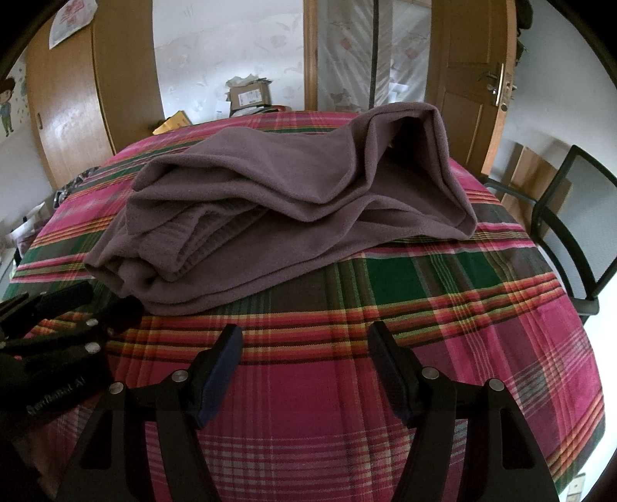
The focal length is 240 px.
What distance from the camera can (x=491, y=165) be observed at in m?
0.605

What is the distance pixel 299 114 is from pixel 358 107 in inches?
49.93

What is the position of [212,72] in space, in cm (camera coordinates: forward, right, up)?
(99.3, -57.4, 115.8)

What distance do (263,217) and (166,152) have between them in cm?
32.1

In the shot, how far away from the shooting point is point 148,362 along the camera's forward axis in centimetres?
9.9

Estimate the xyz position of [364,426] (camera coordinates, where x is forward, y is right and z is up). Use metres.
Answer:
(0.079, 0.024, -0.066)

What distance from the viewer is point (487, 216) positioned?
18.2 centimetres

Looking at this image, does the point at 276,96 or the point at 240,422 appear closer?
the point at 240,422

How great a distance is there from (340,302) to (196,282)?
8.2cm

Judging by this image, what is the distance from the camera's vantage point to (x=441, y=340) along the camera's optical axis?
0.104 metres

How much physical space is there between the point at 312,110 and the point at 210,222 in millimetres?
1395

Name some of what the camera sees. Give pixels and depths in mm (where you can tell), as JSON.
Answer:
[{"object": "plaid cloth", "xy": [347, 386], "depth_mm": 92}, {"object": "door", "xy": [471, 97], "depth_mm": 627}, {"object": "chair", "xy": [571, 232]}]

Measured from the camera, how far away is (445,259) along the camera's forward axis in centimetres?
14.3

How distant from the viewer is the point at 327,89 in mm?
1287

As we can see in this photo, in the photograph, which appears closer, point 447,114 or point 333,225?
point 333,225

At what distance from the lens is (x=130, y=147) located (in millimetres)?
413

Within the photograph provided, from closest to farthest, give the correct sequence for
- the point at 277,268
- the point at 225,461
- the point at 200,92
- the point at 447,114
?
the point at 225,461, the point at 277,268, the point at 447,114, the point at 200,92

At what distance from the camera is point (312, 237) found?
0.475ft
